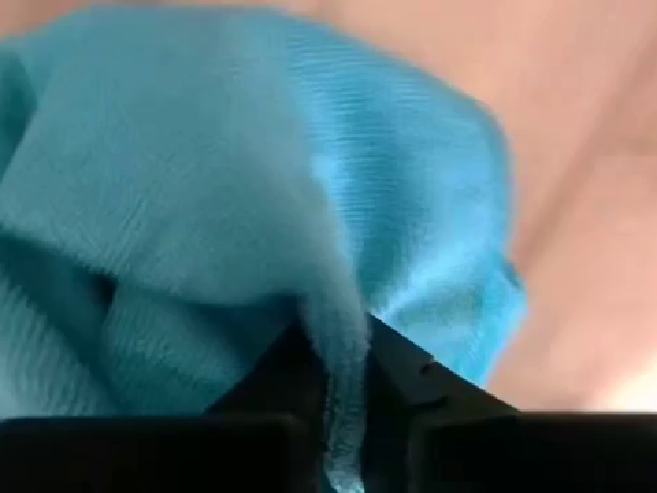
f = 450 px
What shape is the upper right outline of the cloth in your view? It is a smooth, rounded curve.
What's the depth to the teal towel at [340, 359]? (Unit: inches) 3.3 inches
What's the distance from my viewpoint to the spot at [193, 48]? (Unit: inches) 4.3 inches
camera distance: the spot at [111, 293] less than the spot at [508, 226]? (Y/N) Y
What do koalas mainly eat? Koalas mainly eat eucalyptus leaves.
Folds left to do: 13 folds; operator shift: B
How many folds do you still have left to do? 13 folds
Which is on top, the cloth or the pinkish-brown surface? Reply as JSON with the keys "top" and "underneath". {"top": "cloth", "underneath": "pinkish-brown surface"}
Which is the closer of the two, the spot at [319, 355] or the spot at [529, 48]? the spot at [319, 355]
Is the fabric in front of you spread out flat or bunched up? The fabric is bunched up, with folds in it.
